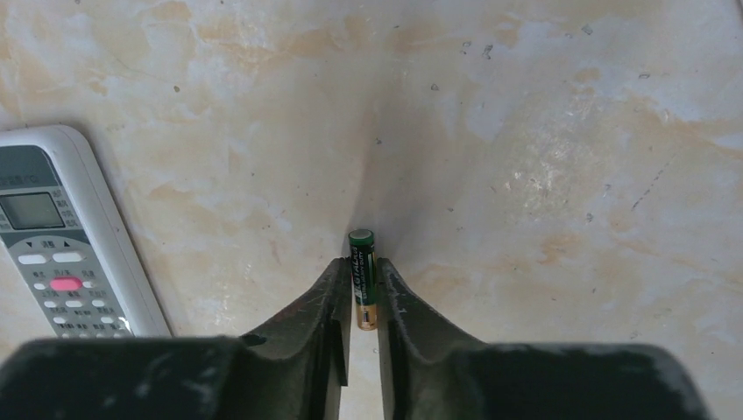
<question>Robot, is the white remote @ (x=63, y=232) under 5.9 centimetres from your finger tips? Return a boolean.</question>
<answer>false</answer>
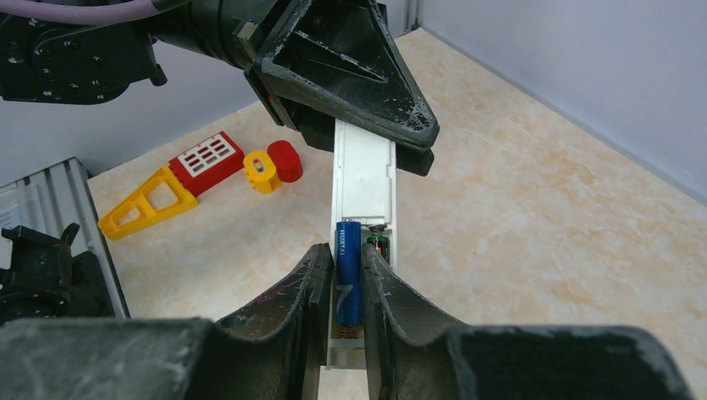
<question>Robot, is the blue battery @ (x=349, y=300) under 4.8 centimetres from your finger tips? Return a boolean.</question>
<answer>true</answer>
